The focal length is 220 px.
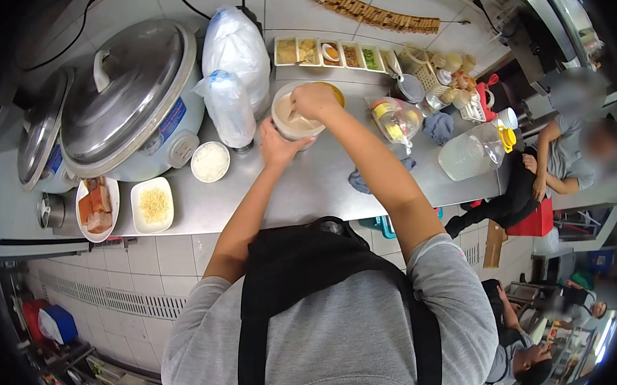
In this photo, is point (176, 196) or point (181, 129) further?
point (176, 196)

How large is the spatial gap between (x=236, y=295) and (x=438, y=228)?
29.8 cm

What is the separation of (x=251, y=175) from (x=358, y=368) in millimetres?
574

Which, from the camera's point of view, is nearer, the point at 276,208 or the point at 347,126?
the point at 347,126

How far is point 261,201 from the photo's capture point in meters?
0.43

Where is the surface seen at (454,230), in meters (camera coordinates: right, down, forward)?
(0.911, 0.239, 1.115)

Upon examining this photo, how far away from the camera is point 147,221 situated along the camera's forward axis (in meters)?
0.49

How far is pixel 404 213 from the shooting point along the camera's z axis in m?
0.31

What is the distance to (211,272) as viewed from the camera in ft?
1.10

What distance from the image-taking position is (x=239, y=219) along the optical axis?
1.303ft

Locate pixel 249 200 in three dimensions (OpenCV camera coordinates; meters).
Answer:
(-0.119, 0.017, 0.424)

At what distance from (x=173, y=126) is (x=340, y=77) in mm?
568

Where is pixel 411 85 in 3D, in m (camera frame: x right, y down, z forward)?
(0.351, -0.370, 0.619)

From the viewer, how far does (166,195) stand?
0.52 metres

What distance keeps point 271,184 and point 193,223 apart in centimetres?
26.9

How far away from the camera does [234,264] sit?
13.63 inches

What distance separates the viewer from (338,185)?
24.70 inches

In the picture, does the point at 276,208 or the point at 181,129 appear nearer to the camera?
the point at 181,129

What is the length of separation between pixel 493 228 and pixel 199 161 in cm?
253.1

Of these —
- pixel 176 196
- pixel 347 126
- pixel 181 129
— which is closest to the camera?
pixel 347 126

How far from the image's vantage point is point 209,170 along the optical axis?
1.654 ft

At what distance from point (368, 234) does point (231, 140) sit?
104.7 cm

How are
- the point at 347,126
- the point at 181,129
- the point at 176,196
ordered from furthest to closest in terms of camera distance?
the point at 176,196 > the point at 181,129 > the point at 347,126
